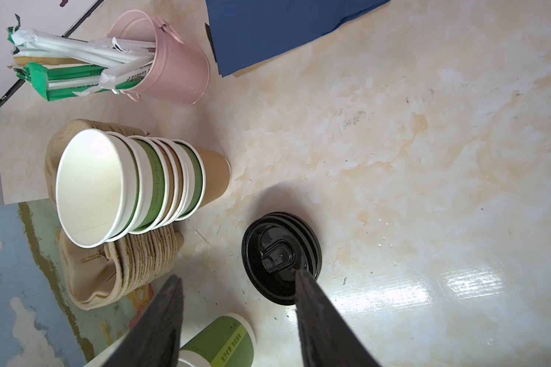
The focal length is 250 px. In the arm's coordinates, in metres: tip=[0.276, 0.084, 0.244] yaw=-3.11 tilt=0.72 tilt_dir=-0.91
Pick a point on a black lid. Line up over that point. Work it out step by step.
Black lid: at (281, 249)
Where the gripper would land: (329, 209)
Gap right in the picture ≈ -0.051 m
Gap up in the picture ≈ -0.043 m
Picture right, in the arm's axes = (cos(yaw), sin(yaw)) = (cos(-3.11), sin(-3.11)) = (-1.000, -0.032)
Picture up, in the arm's axes = (-sin(yaw), cos(yaw)) = (0.032, -1.000)
Move = gap right * picture right + gap up * picture up = -0.051 * (-1.000, -0.032) + (-0.043) * (0.032, -1.000) = (0.050, 0.045) m
New position = tip + move = (0.276, 0.084) + (0.050, 0.045) = (0.326, 0.129) m
Distance to move = sqrt(0.050^2 + 0.045^2) = 0.067 m
Already lined up (within 0.02 m)? 0.067 >= 0.02, so no
